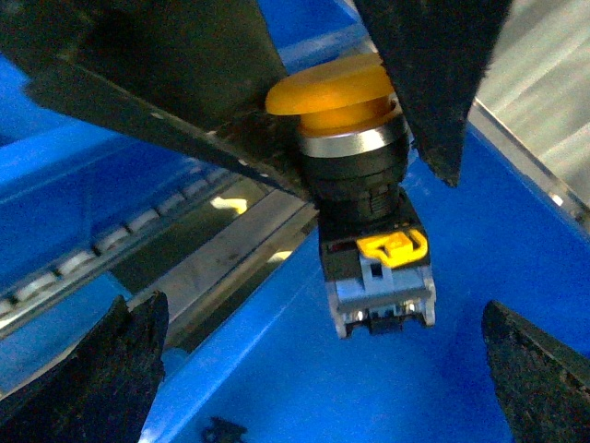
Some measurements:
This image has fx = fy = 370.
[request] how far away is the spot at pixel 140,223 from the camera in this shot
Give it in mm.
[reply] 395 mm
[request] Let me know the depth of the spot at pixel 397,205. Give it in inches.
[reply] 3.6 in
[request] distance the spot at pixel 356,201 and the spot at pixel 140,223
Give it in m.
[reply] 0.358 m
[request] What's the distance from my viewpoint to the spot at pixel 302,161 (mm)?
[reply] 90 mm
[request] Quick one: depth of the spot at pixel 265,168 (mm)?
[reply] 89 mm
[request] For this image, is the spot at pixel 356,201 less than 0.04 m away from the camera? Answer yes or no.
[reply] no
